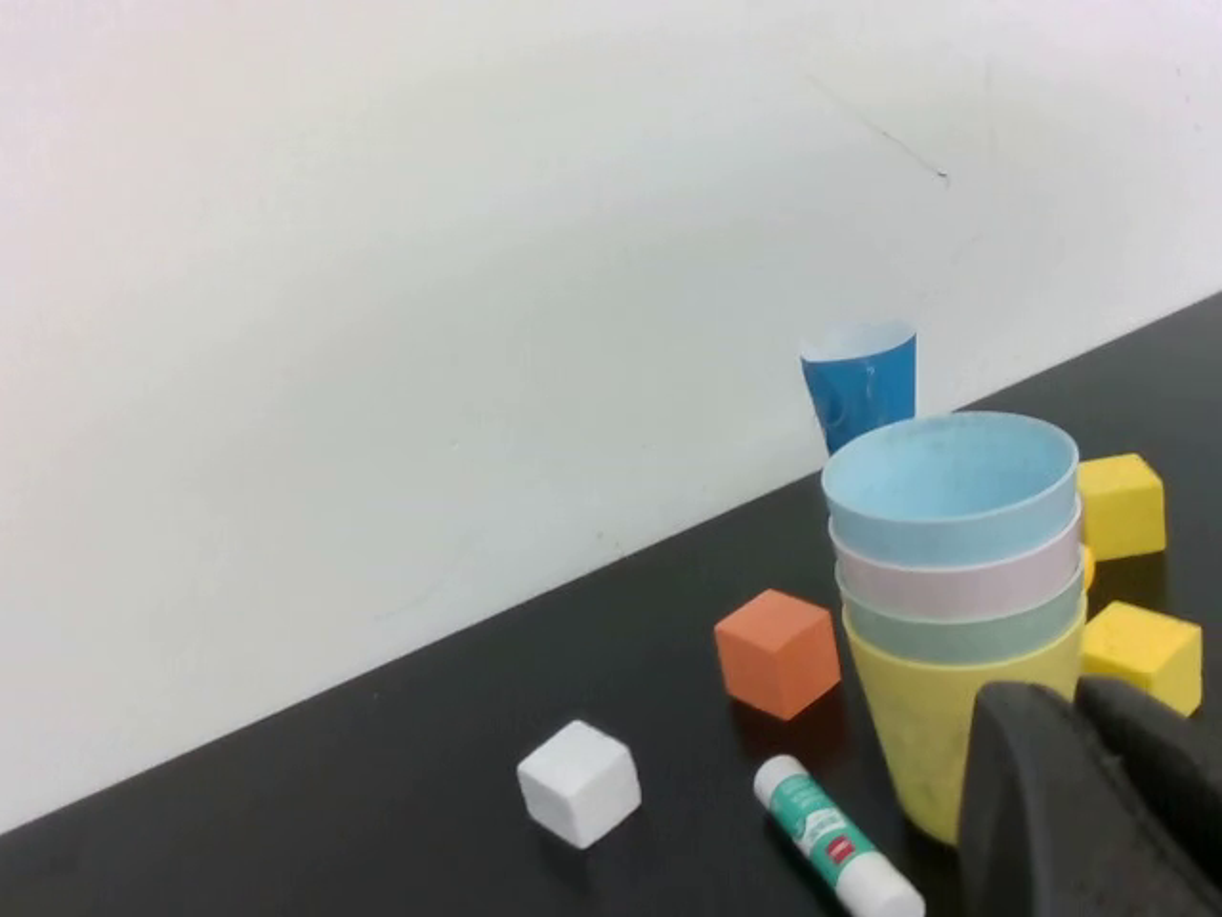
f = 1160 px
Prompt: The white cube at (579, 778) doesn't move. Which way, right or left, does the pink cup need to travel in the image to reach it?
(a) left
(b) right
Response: a

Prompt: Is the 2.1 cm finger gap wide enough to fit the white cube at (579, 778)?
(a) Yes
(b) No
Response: b

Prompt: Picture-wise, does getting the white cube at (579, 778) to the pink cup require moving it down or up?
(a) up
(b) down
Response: a

